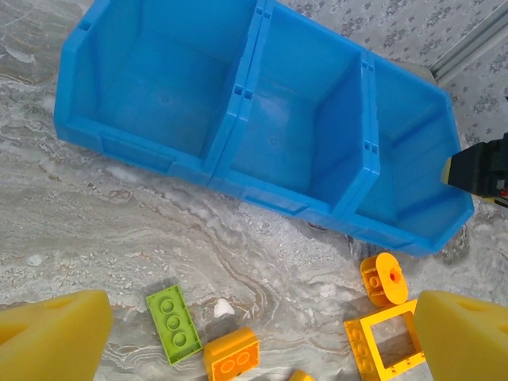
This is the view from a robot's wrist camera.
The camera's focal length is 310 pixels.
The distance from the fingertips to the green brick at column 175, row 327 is 9.0 in.
